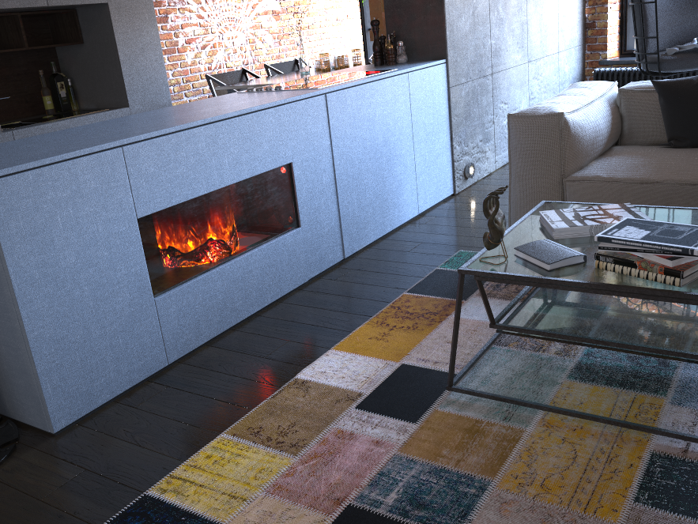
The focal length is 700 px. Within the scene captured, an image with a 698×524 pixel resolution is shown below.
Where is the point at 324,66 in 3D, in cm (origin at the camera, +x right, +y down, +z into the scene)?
(-21, -168, 603)

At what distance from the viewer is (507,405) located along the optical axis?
2.07m

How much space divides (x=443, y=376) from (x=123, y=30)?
390cm

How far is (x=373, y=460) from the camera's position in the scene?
6.19ft

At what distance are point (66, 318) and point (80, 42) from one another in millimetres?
3595

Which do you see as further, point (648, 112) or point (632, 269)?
point (648, 112)

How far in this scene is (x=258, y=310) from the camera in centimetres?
296

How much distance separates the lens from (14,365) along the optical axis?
2171 mm

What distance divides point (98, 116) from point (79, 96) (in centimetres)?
63

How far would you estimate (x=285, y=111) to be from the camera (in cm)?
299

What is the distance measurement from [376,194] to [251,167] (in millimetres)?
997

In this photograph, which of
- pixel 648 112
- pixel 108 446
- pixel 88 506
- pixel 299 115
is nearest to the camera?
pixel 88 506

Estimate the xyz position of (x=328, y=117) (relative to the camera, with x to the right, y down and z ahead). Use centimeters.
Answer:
(-10, -67, 325)

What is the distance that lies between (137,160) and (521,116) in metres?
1.72

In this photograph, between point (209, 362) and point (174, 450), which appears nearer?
point (174, 450)

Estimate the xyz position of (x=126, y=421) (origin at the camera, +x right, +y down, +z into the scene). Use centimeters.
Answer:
(-71, 51, 224)

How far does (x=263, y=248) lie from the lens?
2947 millimetres

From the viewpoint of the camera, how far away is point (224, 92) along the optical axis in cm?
609

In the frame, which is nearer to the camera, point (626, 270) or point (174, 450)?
point (626, 270)

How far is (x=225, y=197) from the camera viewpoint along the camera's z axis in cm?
275

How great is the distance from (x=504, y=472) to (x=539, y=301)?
0.69m

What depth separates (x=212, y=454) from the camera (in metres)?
1.99

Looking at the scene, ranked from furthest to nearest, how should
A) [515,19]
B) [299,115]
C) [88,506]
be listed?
[515,19]
[299,115]
[88,506]
